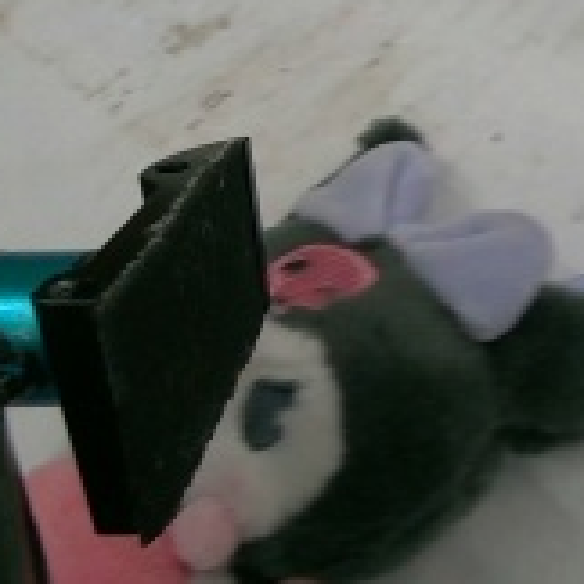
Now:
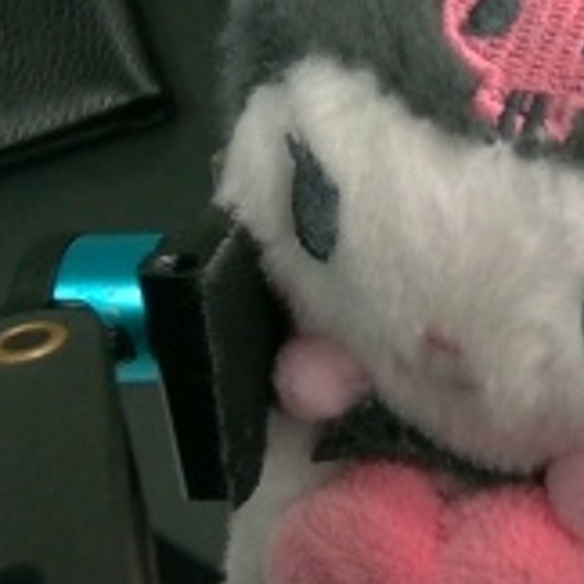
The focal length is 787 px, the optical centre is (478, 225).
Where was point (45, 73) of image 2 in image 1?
out of view
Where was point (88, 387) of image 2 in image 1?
on the gripper
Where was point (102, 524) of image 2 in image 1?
on the gripper
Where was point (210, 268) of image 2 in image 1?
on the gripper
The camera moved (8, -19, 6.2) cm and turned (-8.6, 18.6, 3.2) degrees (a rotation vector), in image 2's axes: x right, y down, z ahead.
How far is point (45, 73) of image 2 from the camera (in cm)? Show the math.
Same point in image 1: out of view, so can't triangulate
Depth ≈ 19.1 cm
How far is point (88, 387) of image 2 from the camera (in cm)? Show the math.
Same point in image 1: it moves with the camera, so can't triangulate
Depth ≈ 6.5 cm
